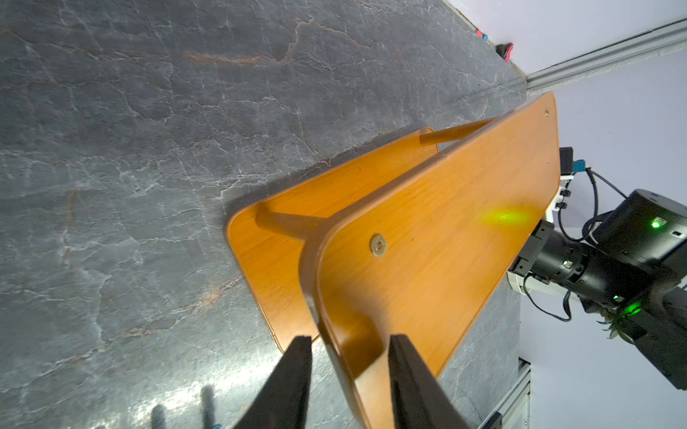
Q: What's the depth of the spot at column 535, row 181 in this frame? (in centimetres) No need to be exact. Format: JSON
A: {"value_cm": 21}
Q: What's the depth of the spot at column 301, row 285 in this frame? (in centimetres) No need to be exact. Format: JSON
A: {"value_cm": 8}
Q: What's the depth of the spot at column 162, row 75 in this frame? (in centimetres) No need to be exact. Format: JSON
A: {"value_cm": 17}
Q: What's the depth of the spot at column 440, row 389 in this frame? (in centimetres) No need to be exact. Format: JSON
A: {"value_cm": 7}
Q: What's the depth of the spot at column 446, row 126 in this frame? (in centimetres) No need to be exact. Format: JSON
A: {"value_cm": 37}
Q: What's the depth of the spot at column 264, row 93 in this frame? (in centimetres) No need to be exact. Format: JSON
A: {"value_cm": 21}
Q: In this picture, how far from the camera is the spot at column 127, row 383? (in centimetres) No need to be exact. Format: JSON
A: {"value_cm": 16}
